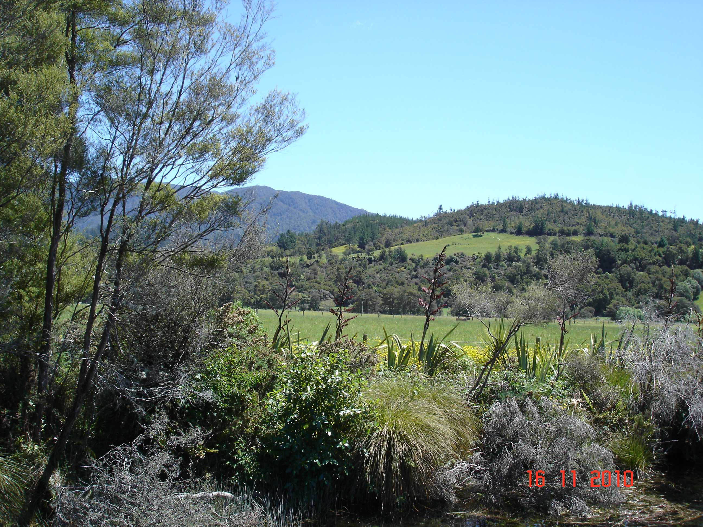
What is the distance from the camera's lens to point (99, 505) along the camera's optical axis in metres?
3.92

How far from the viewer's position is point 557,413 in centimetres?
641

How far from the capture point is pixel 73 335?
555 centimetres

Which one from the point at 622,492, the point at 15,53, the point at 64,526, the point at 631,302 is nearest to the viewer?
the point at 64,526

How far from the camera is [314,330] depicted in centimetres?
1766

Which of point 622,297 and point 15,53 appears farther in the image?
point 622,297

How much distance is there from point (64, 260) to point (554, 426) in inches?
264

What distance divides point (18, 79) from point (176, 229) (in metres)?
2.17

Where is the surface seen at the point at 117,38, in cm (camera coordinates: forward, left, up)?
(596, 309, 297)

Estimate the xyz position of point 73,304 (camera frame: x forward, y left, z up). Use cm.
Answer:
(689, 423, -63)

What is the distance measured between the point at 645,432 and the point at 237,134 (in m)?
7.46

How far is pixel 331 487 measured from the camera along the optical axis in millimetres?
5445

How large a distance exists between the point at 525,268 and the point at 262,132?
30409 millimetres

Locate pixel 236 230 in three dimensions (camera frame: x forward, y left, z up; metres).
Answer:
(6.32, 1.60, 0.46)

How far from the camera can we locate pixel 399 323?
2456 cm

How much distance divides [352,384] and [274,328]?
1148 cm

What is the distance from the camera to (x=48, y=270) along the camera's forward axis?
17.0ft

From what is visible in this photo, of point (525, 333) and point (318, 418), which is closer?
point (318, 418)

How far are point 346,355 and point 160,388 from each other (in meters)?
2.27

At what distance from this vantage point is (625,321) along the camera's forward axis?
356 inches

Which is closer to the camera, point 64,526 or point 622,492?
point 64,526

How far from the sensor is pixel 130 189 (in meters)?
5.05

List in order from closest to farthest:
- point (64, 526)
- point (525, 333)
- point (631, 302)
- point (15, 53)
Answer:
point (64, 526) → point (15, 53) → point (525, 333) → point (631, 302)
